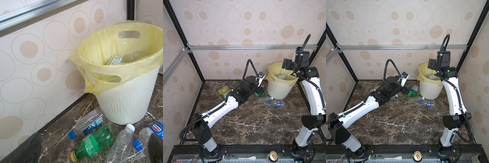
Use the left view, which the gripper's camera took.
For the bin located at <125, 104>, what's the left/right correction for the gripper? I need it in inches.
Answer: 4.0 in right
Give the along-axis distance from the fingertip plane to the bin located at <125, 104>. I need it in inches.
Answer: 8.2 in
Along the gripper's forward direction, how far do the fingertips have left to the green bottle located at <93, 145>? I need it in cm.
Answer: 16.7 cm
